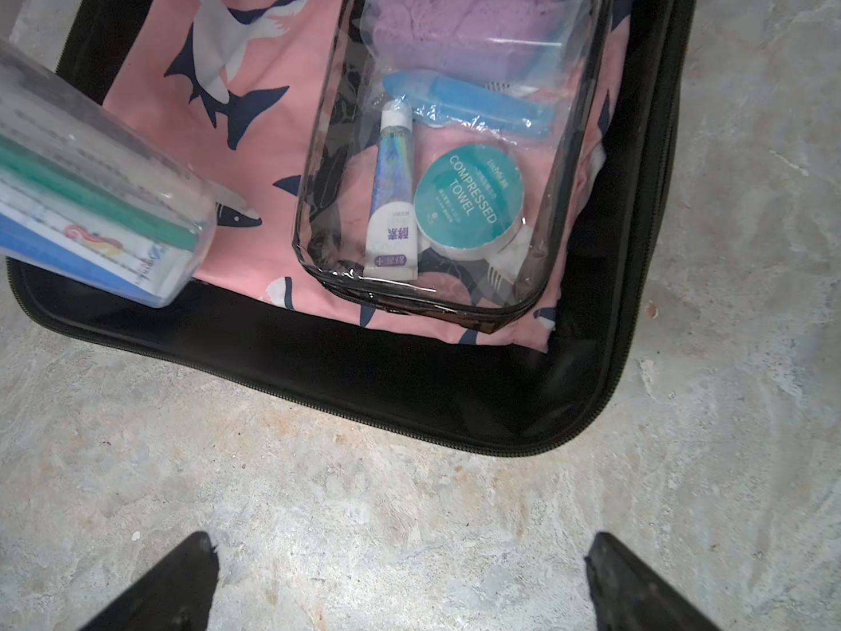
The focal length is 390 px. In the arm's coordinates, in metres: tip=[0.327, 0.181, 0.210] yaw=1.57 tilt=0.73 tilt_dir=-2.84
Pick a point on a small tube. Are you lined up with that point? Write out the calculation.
Small tube: pixel (390, 230)
Going straight down, the gripper lands at: (458, 471)
Offset right in the image ≈ -0.027 m
Offset up in the image ≈ 0.139 m
Image right, in the arm's axes = (cos(yaw), sin(yaw)) = (cos(1.57), sin(1.57)) = (0.001, 1.000)
Image up, in the arm's axes = (-sin(yaw), cos(yaw)) = (-1.000, 0.001)
Move = offset right × image right + offset up × image up = -0.027 × (0.001, 1.000) + 0.139 × (-1.000, 0.001) = (-0.139, -0.027) m
New position = tip + move = (0.327, 0.181) + (-0.139, -0.027) = (0.188, 0.154) m
Length of the move = √((-0.139)² + (-0.027)²) = 0.142 m
Lined up (within 0.02 m)? 0.142 ≥ 0.02, so no
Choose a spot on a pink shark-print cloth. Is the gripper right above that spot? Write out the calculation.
Pink shark-print cloth: pixel (219, 80)
Going straight down, the gripper lands at: (458, 471)
Offset right in the image ≈ -0.147 m
Offset up in the image ≈ 0.255 m
Image right, in the arm's axes = (cos(yaw), sin(yaw)) = (cos(1.57), sin(1.57)) = (0.001, 1.000)
Image up, in the arm's axes = (-sin(yaw), cos(yaw)) = (-1.000, 0.001)
Move = offset right × image right + offset up × image up = -0.147 × (0.001, 1.000) + 0.255 × (-1.000, 0.001) = (-0.255, -0.147) m
New position = tip + move = (0.327, 0.181) + (-0.255, -0.147) = (0.072, 0.034) m
Length of the move = √((-0.255)² + (-0.147)²) = 0.294 m
Lined up (within 0.02 m)? 0.294 ≥ 0.02, so no
